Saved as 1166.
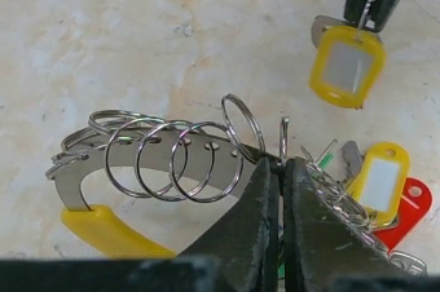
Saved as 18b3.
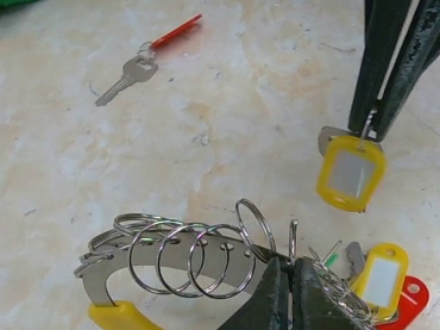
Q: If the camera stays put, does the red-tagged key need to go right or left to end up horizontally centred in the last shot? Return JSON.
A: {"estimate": "left"}
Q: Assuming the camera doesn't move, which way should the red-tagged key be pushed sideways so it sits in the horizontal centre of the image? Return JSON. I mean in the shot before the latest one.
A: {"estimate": "left"}
